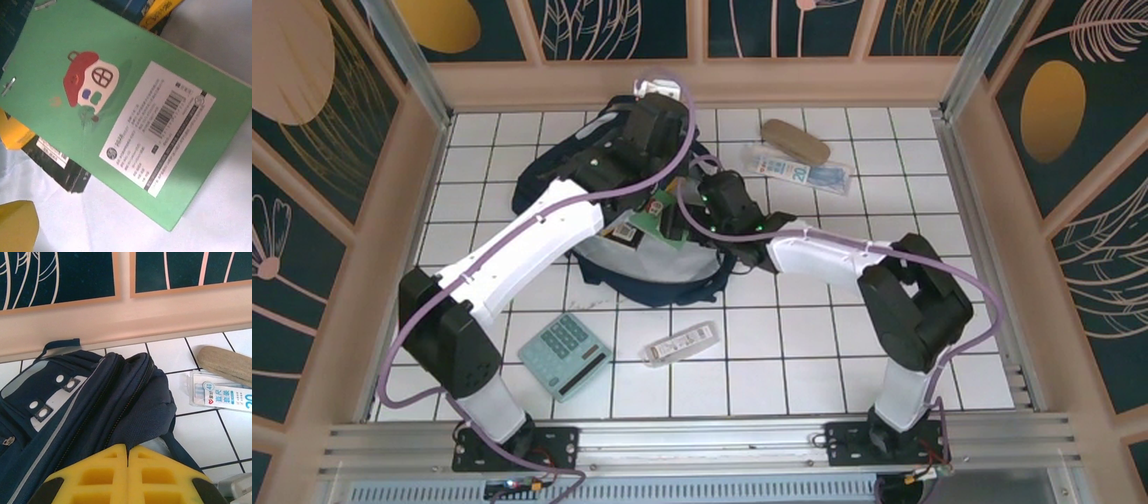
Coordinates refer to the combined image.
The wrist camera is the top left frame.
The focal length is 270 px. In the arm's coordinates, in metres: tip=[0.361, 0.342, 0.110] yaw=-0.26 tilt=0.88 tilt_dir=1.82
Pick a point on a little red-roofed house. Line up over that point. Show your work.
Little red-roofed house: at (94, 79)
Spot straight below the gripper: (222, 203)
Offset right in the image ≈ -0.054 m
Offset up in the image ≈ 0.071 m
Image right, in the arm's axes = (cos(yaw), sin(yaw)) = (cos(-0.26), sin(-0.26)) = (0.966, -0.257)
Image up, in the arm's axes = (-sin(yaw), cos(yaw)) = (0.257, 0.966)
Move = offset right · image right + offset up · image up = -0.054 · (0.966, -0.257) + 0.071 · (0.257, 0.966) = (-0.034, 0.082) m
New position = tip + move = (0.361, 0.342) + (-0.034, 0.082) = (0.327, 0.424) m
Length of the move = √((-0.034)² + 0.082²) = 0.089 m
Lined up before moving (within 0.02 m)? 0.089 ≥ 0.02, so no
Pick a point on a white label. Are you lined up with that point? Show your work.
White label: at (59, 160)
Spot straight below the gripper: (222, 203)
Offset right in the image ≈ -0.115 m
Offset up in the image ≈ 0.031 m
Image right, in the arm's axes = (cos(yaw), sin(yaw)) = (cos(-0.26), sin(-0.26)) = (0.966, -0.257)
Image up, in the arm's axes = (-sin(yaw), cos(yaw)) = (0.257, 0.966)
Move = offset right · image right + offset up · image up = -0.115 · (0.966, -0.257) + 0.031 · (0.257, 0.966) = (-0.103, 0.060) m
New position = tip + move = (0.361, 0.342) + (-0.103, 0.060) = (0.258, 0.402) m
Length of the move = √((-0.103)² + 0.060²) = 0.119 m
Lined up (within 0.02 m)? 0.119 ≥ 0.02, so no
